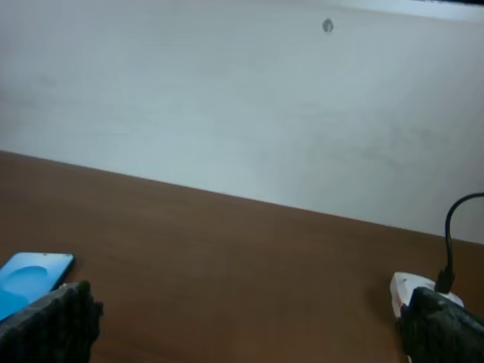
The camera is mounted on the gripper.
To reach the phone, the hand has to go left.
